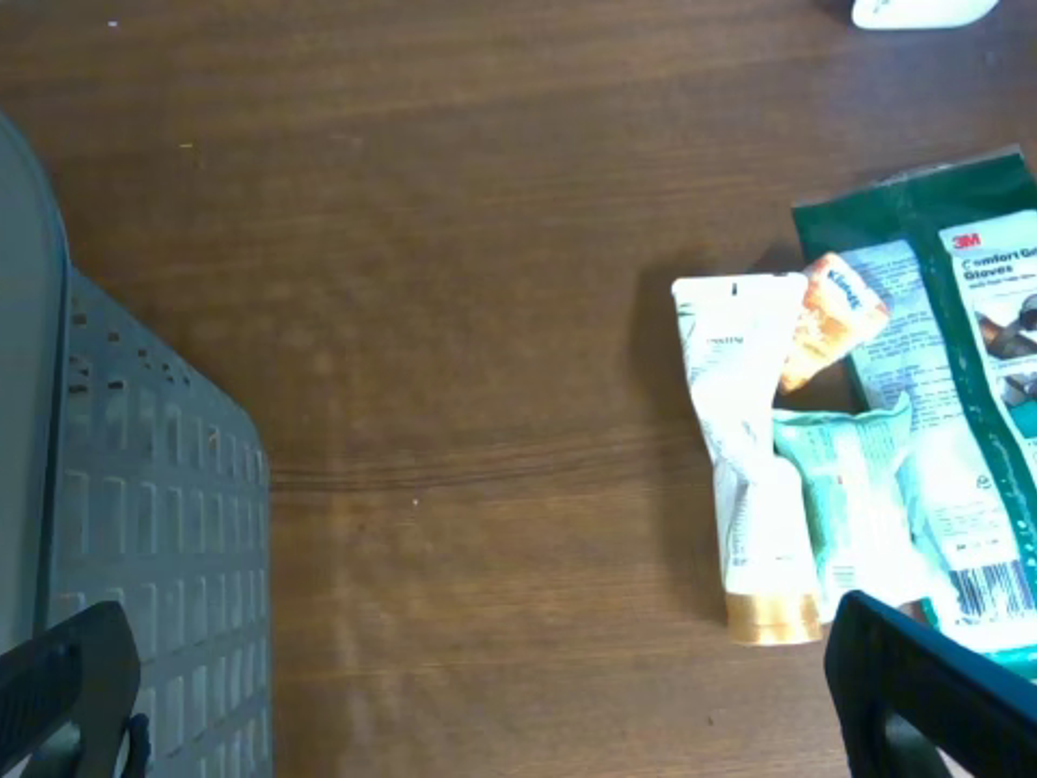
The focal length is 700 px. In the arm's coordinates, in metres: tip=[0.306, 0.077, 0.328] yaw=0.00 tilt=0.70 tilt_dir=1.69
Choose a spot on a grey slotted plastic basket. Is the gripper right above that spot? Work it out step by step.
Grey slotted plastic basket: at (31, 472)
Spot straight below the gripper: (539, 577)
Offset right in the image ≈ -0.113 m
Offset up in the image ≈ 0.029 m
Image right, in the arm's axes = (cos(yaw), sin(yaw)) = (cos(0.00), sin(0.00)) = (1.000, 0.000)
Image up, in the arm's axes = (-sin(yaw), cos(yaw)) = (0.000, 1.000)
Move = offset right · image right + offset up · image up = -0.113 · (1.000, 0.000) + 0.029 · (0.000, 1.000) = (-0.113, 0.029) m
Goal = tip + move = (0.306, 0.077) + (-0.113, 0.029) = (0.193, 0.106) m
Distance to move = √((-0.113)² + 0.029²) = 0.117 m
Lined up (within 0.02 m)? 0.117 ≥ 0.02, so no
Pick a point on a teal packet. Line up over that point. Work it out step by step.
Teal packet: at (1033, 506)
Spot straight below the gripper: (539, 577)
Offset right in the image ≈ 0.276 m
Offset up in the image ≈ 0.040 m
Image right, in the arm's axes = (cos(yaw), sin(yaw)) = (cos(0.00), sin(0.00)) = (1.000, 0.000)
Image up, in the arm's axes = (-sin(yaw), cos(yaw)) = (0.000, 1.000)
Move = offset right · image right + offset up · image up = 0.276 · (1.000, 0.000) + 0.040 · (0.000, 1.000) = (0.276, 0.040) m
Goal = tip + move = (0.306, 0.077) + (0.276, 0.040) = (0.582, 0.117) m
Distance to move = √(0.276² + 0.040²) = 0.279 m
Lined up to begin with (within 0.02 m)? 0.279 ≥ 0.02, so no
